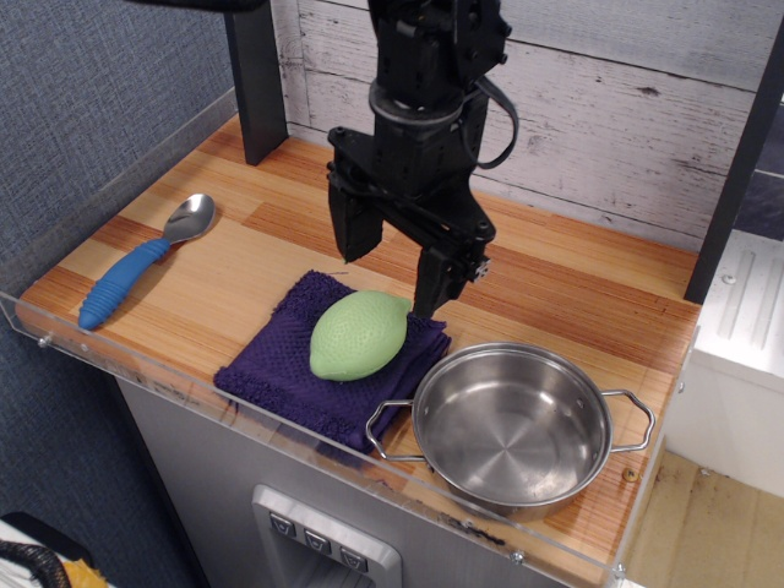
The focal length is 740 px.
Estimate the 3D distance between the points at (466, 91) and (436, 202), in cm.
5.0
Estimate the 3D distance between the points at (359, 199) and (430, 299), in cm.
6.4
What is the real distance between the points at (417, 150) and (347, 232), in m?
0.081
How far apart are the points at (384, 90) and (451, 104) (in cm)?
2.9
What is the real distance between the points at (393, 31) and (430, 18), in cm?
1.5
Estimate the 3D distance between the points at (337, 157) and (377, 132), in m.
0.052
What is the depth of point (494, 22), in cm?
29.1
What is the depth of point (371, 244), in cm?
40.6
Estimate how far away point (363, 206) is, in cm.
37.9
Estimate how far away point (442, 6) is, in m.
0.294
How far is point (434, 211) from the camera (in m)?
0.329
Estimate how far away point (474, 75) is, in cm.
30.0
